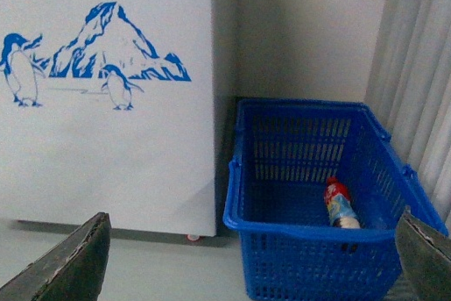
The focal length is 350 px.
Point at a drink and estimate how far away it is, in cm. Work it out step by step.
Pixel: (340, 204)
Endpoints: (326, 208), (349, 200)
Span in the image = sqrt((349 - 326)**2 + (208 - 200)**2) = 24 px
True span ~ 5.6 cm
Depth = focal length * true span / span in the image = 350 * 5.6 / 24 = 81.7 cm
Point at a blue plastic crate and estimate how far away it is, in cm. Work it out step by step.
Pixel: (318, 259)
Endpoints: (227, 197), (436, 211)
Span in the image = sqrt((436 - 227)**2 + (211 - 197)**2) = 209 px
True span ~ 32.5 cm
Depth = focal length * true span / span in the image = 350 * 32.5 / 209 = 54.4 cm
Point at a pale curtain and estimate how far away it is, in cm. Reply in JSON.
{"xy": [449, 65], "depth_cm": 61.2}
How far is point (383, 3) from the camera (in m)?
0.923
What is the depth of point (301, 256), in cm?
59.3
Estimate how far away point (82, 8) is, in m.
0.533
